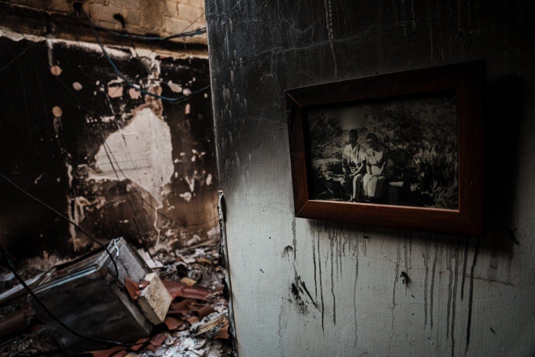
Input: From the camera, how far is the wooden picture frame at x=387, y=89 in meters? Round it.
Output: 0.75
Input: ok so the black and white photograph at x=386, y=151 and the spot at pixel x=300, y=254, which one is further away from the camera in this shot
Output: spot at pixel x=300, y=254
Input: Could you estimate how far the framed photograph at x=392, y=149 is from the camera in meters? Round it.
Output: 0.77
